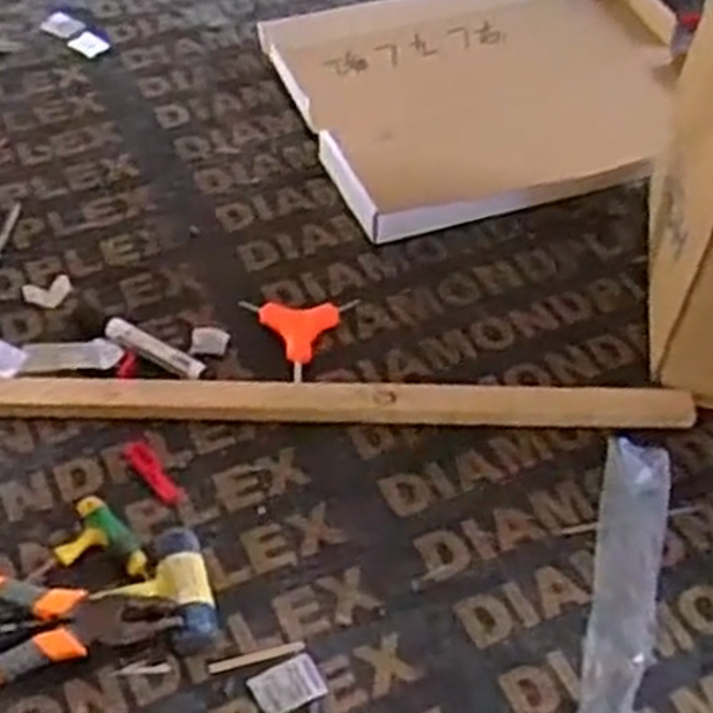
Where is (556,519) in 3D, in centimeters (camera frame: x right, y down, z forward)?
(14.0, 11.4, 78.9)

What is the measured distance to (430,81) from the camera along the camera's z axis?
1157mm

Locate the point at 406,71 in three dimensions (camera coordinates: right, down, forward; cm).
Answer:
(5.3, -30.2, 115.2)

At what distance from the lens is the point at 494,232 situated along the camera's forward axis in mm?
984

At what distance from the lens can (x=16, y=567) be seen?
0.74m

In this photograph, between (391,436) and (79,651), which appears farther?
(391,436)

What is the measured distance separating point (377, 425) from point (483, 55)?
1.705 feet

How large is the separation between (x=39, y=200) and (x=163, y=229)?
12.2 centimetres

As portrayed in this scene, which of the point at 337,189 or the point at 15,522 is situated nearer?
the point at 15,522

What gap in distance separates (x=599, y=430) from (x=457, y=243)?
0.755ft

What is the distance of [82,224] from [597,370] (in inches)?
18.11

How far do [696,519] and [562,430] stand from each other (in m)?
0.11

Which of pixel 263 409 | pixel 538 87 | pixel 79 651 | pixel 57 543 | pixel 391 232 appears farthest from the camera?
pixel 538 87

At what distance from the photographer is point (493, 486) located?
803mm

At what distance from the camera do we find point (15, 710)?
0.66 m

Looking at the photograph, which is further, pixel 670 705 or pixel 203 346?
pixel 203 346

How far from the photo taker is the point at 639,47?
1198 millimetres

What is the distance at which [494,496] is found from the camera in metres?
0.80

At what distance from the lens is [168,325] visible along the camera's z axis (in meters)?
0.89

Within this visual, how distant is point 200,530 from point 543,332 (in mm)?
332

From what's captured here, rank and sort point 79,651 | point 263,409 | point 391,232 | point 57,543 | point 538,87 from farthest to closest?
point 538,87, point 391,232, point 263,409, point 57,543, point 79,651

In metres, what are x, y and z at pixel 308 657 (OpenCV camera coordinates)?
(-0.031, 0.189, 0.702)

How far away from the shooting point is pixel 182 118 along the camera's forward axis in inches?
42.13
